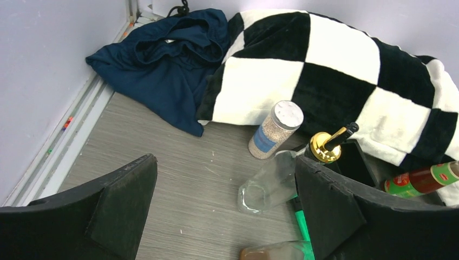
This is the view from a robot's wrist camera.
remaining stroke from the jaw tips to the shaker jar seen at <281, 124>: 0.19 m
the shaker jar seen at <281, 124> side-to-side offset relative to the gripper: 0.09 m to the right
